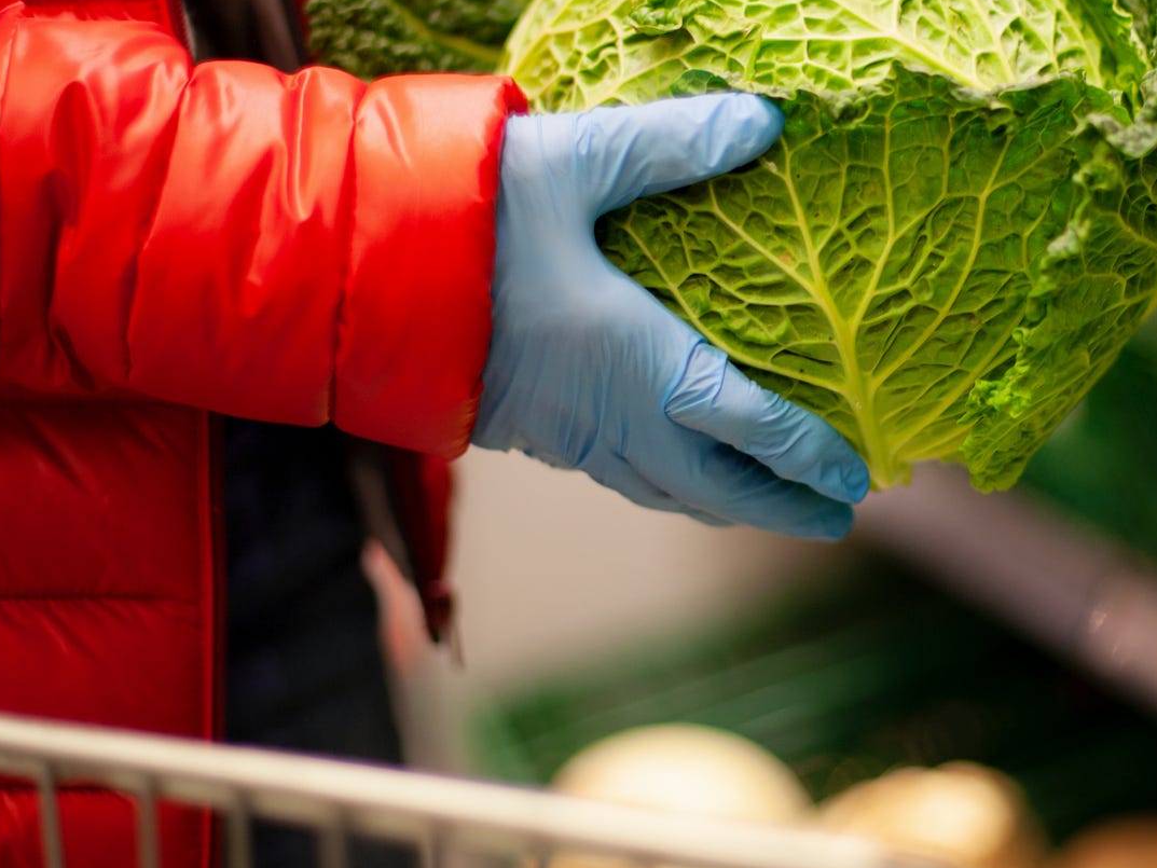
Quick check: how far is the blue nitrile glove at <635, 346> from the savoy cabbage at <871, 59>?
Approx. 4.5 in
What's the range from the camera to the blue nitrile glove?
Approx. 25.3 in
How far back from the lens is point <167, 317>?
Approx. 23.8 in
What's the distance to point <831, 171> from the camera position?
Approx. 24.7 in
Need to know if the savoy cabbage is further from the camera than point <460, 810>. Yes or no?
Yes
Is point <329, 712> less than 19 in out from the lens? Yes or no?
No
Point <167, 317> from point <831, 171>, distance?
Approx. 7.7 in
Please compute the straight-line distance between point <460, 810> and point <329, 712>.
Approx. 14.3 in
